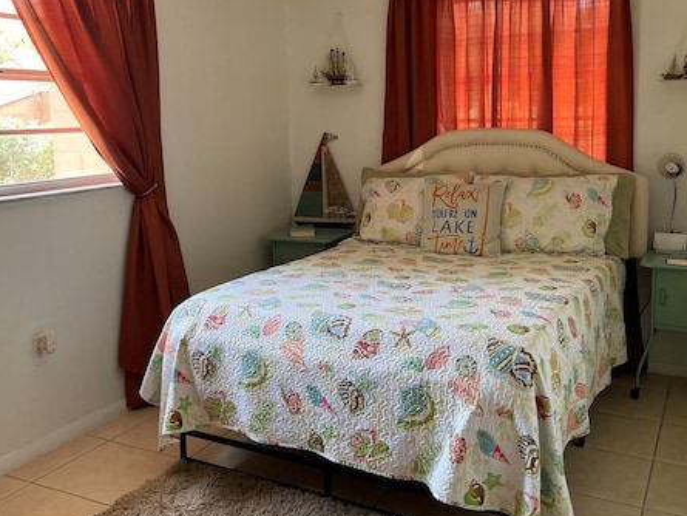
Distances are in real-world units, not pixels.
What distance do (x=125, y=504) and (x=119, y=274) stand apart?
1132 mm

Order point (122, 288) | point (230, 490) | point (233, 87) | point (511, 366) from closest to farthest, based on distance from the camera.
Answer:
point (511, 366) < point (230, 490) < point (122, 288) < point (233, 87)

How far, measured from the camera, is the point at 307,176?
4.45m

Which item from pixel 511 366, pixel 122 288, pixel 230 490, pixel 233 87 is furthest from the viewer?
pixel 233 87

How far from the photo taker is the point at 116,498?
262 centimetres

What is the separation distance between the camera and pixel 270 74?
170 inches

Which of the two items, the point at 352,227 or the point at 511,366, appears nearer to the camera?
the point at 511,366

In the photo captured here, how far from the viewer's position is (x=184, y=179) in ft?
12.0

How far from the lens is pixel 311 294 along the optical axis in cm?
269

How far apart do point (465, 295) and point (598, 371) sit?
730mm

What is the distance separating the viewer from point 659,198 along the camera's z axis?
3721 millimetres

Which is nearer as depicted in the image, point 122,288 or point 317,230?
point 122,288

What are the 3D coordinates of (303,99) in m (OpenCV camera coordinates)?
(-0.26, -1.03, 4.50)

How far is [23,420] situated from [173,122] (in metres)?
1.58

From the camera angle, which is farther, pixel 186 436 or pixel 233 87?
pixel 233 87

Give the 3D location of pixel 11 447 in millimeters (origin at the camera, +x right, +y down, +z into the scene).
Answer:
(-1344, 763, 2835)

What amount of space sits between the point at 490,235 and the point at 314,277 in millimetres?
973

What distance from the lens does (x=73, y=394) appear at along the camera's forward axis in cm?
310

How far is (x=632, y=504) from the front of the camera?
8.45ft

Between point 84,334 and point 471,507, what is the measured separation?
6.13 feet

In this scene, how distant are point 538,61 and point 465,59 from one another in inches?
15.8

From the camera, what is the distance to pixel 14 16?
2.77 m

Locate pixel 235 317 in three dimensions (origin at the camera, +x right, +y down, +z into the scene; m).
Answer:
(-0.39, 0.21, 2.53)
